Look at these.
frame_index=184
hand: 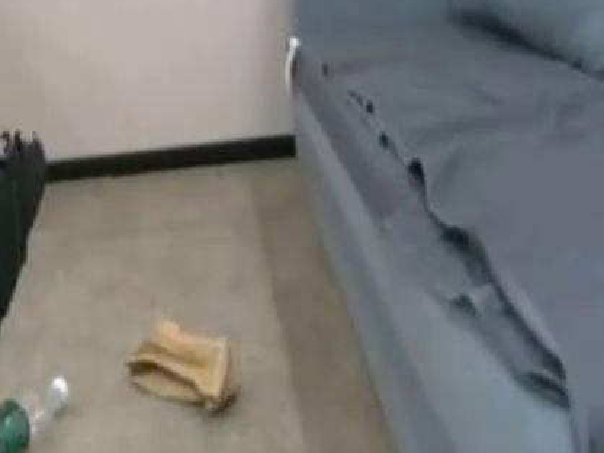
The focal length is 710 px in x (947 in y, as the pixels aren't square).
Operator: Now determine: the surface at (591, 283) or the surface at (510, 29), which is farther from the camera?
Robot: The farther one is the surface at (510, 29).
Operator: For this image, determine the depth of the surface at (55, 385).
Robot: Its depth is about 1071 mm.
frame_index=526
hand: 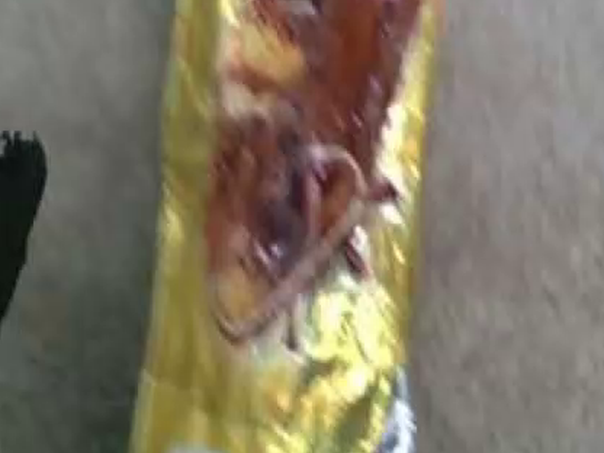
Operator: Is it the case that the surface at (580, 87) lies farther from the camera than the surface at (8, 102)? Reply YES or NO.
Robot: YES.
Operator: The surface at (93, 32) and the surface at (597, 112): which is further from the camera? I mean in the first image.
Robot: That's the surface at (93, 32).
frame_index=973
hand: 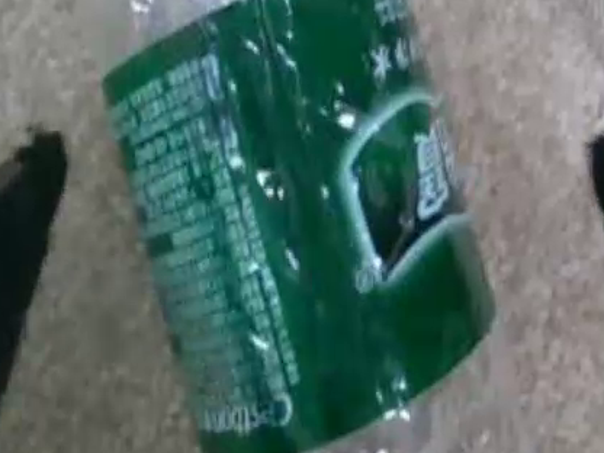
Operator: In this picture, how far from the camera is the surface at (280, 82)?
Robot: Approximately 107 mm.
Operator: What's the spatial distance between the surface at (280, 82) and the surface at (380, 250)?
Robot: That's roughly 25 mm.
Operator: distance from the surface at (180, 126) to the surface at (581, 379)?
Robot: Roughly 128 mm.
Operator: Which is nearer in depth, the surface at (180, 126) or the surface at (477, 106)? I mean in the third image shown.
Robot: The surface at (180, 126) is in front.
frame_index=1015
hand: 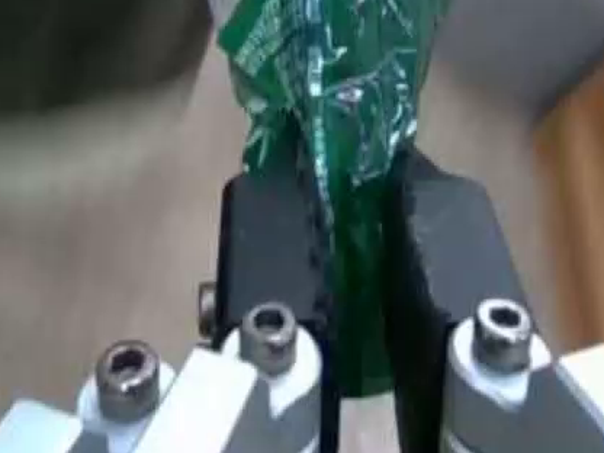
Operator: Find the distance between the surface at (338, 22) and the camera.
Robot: The surface at (338, 22) sits about 120 mm away.
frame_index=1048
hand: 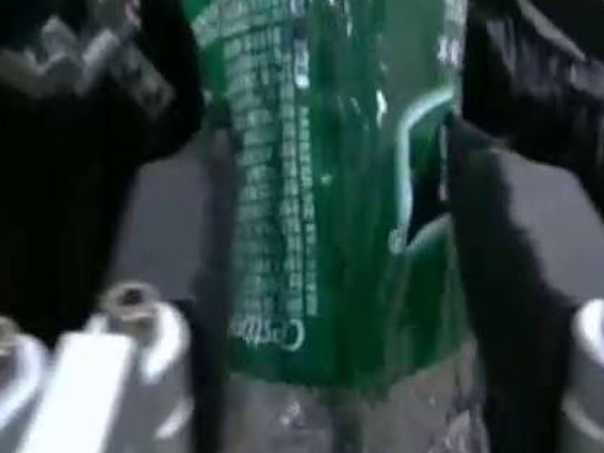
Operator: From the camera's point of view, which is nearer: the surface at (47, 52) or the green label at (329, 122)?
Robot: Pretty sure it's the green label at (329, 122).
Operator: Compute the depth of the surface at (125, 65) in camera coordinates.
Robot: That's 215 mm.
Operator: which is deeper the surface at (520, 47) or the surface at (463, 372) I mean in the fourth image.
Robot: Farther: the surface at (520, 47)
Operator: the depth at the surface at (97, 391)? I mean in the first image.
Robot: I'd say 1124 mm.
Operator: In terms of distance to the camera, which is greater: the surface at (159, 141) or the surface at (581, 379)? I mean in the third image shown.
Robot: the surface at (581, 379)
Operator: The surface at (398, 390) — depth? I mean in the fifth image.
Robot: Close to 127 mm.
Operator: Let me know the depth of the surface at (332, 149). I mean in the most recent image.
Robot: 119 mm, roughly.
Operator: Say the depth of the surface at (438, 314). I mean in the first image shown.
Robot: It's roughly 632 mm from the lens.
